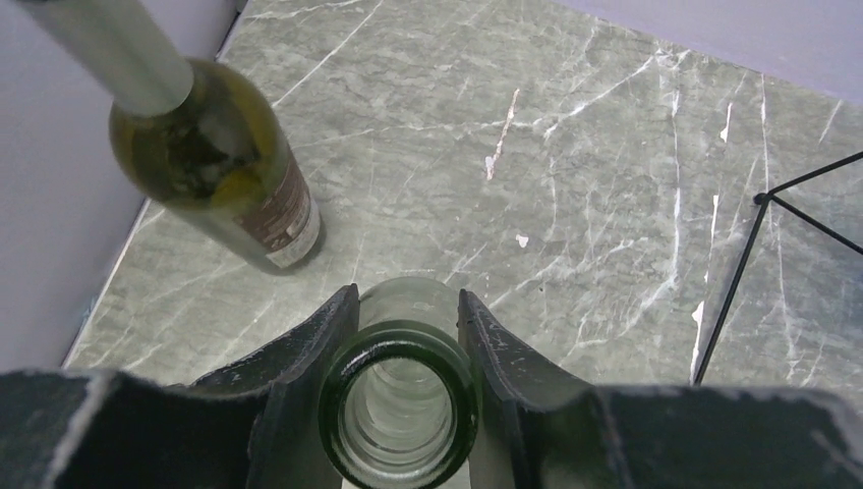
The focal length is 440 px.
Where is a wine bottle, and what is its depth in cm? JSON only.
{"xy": [198, 143], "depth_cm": 18.3}
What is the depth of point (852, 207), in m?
0.447
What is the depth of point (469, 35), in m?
0.450
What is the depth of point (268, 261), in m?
0.319
